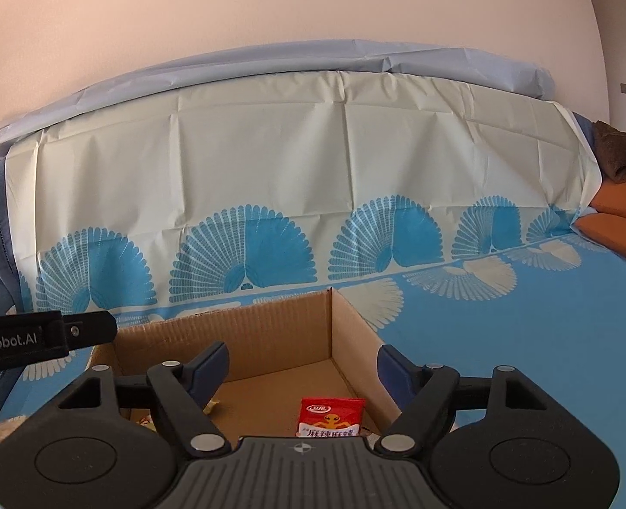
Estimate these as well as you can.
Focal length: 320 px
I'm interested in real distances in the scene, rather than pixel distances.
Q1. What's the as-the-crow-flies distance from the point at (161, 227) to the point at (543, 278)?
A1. 78.5 cm

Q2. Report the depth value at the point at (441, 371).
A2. 8.8 cm

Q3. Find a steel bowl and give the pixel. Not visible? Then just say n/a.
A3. n/a

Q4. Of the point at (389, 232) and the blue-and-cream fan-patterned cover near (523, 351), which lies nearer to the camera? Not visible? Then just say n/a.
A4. The blue-and-cream fan-patterned cover near (523, 351)

